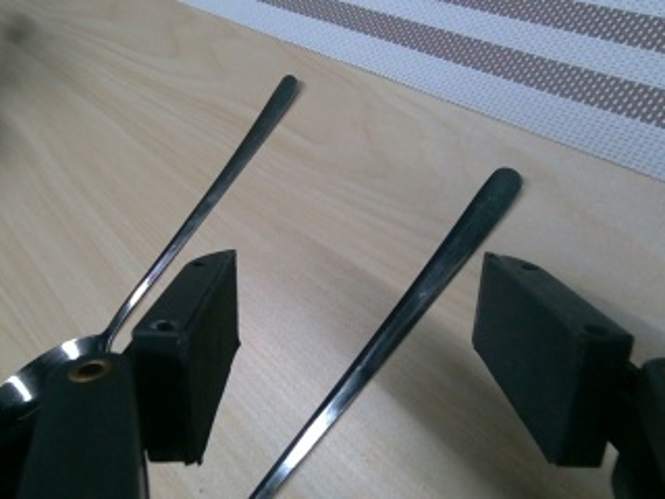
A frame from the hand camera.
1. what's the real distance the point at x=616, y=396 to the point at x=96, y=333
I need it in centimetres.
18.7 cm.
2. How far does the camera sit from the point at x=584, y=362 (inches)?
2.7 in.
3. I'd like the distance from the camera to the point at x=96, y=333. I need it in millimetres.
188 mm.
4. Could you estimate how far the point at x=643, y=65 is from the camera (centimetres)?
13.7 cm.
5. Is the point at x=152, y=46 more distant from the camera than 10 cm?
Yes.
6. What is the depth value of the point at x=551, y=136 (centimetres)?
14.0 cm.
